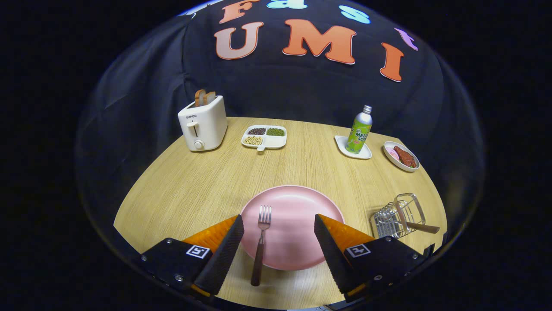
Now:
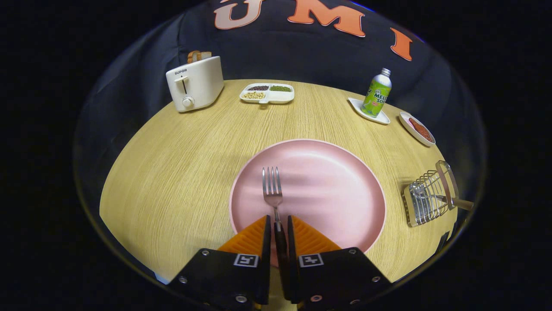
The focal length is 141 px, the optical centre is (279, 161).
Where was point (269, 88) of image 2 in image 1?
[266, 131]
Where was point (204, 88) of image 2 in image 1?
[212, 133]
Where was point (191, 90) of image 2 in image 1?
[201, 135]
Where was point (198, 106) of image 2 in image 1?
[207, 148]
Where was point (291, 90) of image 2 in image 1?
[284, 134]
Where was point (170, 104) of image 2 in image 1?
[180, 139]
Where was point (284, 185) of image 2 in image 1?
[273, 217]
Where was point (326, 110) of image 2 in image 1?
[312, 152]
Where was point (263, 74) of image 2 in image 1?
[261, 111]
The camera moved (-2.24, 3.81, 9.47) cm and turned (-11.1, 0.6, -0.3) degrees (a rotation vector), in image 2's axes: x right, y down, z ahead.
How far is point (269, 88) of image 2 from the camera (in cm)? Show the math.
Same point in image 1: (266, 131)
Lens distortion: too large to triangulate
Estimated depth ≈ 38.9 cm
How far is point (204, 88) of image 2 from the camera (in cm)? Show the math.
Same point in image 1: (212, 133)
Lens distortion: too large to triangulate
Estimated depth ≈ 27.5 cm
